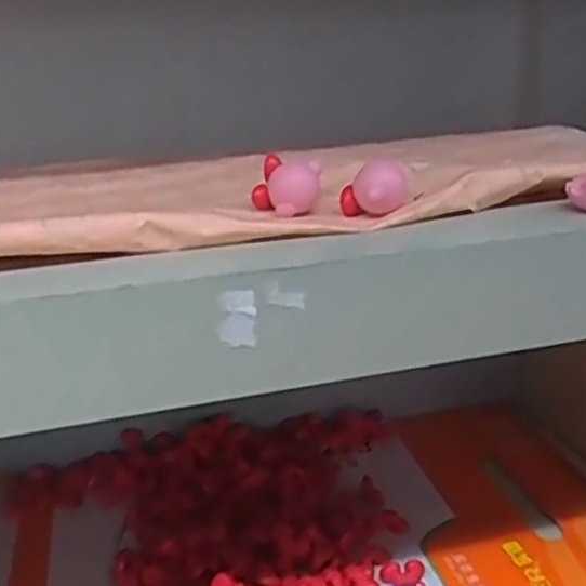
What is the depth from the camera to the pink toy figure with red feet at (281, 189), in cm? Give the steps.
Edge pixels: (252, 190), (320, 190)
Physical size across the view ≈ 3.9 cm
Size in pixels = 320 - 252 = 68 px
Focal length ≈ 760 px
Depth = focal length × physical size / size in pixels = 760 × 3.9 / 68 = 43.6 cm
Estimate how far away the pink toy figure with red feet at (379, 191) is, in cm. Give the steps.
Edge pixels: (341, 190), (410, 190)
Physical size across the view ≈ 3.8 cm
Size in pixels = 410 - 341 = 69 px
Depth = focal length × physical size / size in pixels = 760 × 3.8 / 69 = 41.9 cm
